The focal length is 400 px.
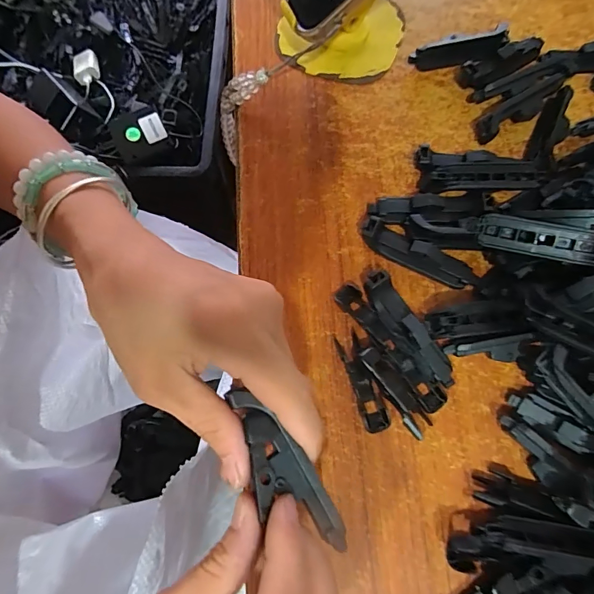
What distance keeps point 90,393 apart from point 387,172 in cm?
27.9

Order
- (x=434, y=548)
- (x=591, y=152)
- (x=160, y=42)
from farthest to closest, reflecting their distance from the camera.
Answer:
(x=160, y=42) > (x=591, y=152) > (x=434, y=548)

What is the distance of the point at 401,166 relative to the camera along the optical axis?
27.5cm

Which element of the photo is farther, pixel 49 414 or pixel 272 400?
pixel 49 414

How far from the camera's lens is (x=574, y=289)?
8.31 inches

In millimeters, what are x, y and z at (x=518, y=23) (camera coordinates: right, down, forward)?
(174, -215, 316)

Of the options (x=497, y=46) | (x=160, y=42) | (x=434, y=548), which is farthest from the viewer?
(x=160, y=42)

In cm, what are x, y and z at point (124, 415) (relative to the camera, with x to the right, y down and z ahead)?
(-18.7, 12.8, 43.6)

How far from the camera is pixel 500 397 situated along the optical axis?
0.23 meters

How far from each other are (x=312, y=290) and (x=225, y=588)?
155mm

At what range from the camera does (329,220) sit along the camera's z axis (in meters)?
0.26

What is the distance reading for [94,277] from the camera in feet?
0.56

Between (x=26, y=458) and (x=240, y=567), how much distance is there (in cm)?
19.6

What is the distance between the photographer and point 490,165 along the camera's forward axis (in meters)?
0.26

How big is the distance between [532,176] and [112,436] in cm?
42.3

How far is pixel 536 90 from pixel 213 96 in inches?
19.52

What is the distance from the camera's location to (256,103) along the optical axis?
28.6 cm

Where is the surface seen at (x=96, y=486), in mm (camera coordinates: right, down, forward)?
(-197, 186, 394)

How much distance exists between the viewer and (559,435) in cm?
21.9

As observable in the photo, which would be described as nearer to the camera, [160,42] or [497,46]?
[497,46]

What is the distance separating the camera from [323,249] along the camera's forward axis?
0.26 meters

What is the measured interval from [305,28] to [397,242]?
14.2cm

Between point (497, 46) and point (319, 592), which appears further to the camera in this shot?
point (497, 46)
